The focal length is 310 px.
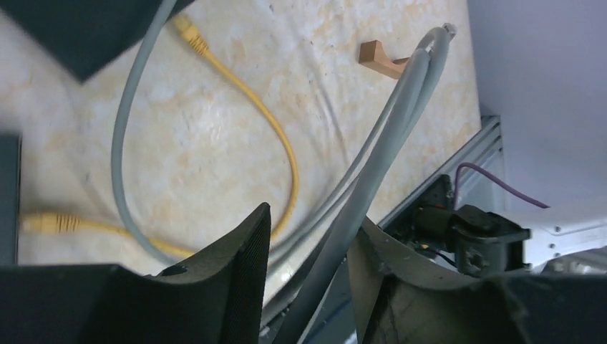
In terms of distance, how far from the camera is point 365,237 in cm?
10.1

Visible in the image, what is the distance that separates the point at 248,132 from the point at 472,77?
451mm

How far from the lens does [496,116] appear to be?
0.629 m

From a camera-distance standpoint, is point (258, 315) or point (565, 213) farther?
point (565, 213)

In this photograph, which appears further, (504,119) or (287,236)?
(504,119)

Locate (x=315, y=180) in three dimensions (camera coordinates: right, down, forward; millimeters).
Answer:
(8, 10, 366)

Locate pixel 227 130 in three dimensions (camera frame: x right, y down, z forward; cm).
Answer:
(-7.6, -4.0, 29.3)

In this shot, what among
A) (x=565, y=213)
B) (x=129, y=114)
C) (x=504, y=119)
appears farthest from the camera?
(x=504, y=119)

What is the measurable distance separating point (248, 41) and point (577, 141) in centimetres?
60.2

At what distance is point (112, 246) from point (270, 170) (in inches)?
6.14

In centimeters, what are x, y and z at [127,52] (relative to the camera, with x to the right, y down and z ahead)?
(-13.9, -9.2, 23.6)

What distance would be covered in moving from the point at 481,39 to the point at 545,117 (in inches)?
7.38

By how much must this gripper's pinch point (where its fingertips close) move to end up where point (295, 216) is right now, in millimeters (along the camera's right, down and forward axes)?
(-15, 32, 207)

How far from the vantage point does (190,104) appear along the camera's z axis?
26.9 centimetres

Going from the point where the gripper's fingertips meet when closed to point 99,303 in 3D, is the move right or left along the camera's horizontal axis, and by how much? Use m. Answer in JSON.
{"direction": "left", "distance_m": 0.022}

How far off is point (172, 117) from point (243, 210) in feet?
0.367

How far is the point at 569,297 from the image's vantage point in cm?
3.2

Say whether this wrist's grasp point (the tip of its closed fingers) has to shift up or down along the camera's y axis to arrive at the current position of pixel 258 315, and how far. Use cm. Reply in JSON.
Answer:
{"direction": "down", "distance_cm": 3.1}

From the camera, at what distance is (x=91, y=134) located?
229 millimetres

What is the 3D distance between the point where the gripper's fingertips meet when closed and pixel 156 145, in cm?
17.2

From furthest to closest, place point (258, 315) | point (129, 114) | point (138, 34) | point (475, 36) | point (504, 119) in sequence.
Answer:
point (504, 119)
point (475, 36)
point (129, 114)
point (138, 34)
point (258, 315)

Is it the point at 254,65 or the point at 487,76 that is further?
the point at 487,76

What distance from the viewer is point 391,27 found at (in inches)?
16.08

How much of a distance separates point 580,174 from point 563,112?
129mm

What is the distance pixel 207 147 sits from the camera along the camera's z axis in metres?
0.284

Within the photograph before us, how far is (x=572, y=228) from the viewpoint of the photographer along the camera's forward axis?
379 millimetres

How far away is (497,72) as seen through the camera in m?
0.584
